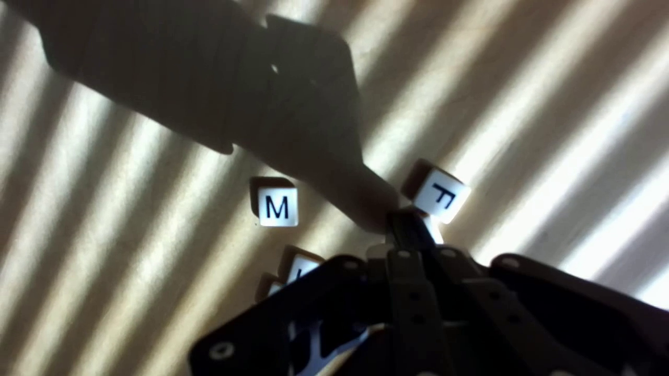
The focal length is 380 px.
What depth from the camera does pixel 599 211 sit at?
162mm

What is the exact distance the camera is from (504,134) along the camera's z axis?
16.1cm

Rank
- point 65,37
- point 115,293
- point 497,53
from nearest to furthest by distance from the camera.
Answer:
point 497,53 → point 65,37 → point 115,293

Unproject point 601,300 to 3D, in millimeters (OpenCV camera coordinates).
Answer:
(70, 29, 102)

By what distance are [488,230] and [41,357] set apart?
0.260m

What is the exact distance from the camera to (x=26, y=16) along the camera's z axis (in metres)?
0.179

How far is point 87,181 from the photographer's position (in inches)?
7.68

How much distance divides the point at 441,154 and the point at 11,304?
0.251 m

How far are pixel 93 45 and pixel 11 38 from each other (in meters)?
0.043

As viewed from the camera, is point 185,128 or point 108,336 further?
point 108,336

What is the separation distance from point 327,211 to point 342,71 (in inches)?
2.48

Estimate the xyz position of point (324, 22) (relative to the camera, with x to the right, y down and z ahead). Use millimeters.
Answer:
(-5, -71, 161)

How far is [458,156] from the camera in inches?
6.52

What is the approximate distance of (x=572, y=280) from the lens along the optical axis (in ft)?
0.366

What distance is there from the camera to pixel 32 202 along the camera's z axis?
0.203m

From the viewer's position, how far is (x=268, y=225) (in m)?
0.180

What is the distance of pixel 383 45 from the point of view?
6.27 inches

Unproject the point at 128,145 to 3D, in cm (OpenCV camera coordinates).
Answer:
(-10.1, -2.2, 18.7)

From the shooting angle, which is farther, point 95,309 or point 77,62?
point 95,309

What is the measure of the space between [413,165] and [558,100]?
0.206 feet

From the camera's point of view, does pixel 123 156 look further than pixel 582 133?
Yes

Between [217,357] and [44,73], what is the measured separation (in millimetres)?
179

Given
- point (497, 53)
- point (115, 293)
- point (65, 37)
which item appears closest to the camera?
point (497, 53)
